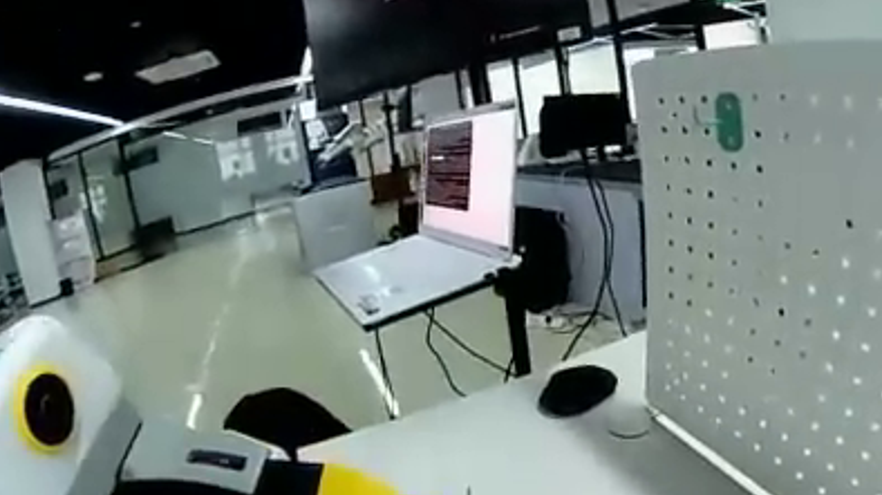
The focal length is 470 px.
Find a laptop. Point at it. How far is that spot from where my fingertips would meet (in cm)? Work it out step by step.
Where the fingertips would meet: pixel (500, 484), depth: about 12.8 cm
Laptop: pixel (462, 245), depth: about 82.8 cm
Forward = object depth - fingertip depth = 82.8 - 12.8 = 70.0 cm
Right of the fingertips: about -0.9 cm
Down from the fingertips: about -13.7 cm
Straight-line distance = sqrt(forward^2 + right^2 + down^2) = sqrt(70.0^2 + (-0.9)^2 + (-13.7)^2) = 71.3 cm
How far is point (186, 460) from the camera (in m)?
0.140
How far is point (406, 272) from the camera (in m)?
0.778
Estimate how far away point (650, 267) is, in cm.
44.0
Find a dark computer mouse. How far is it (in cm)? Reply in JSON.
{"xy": [576, 390], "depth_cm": 54.9}
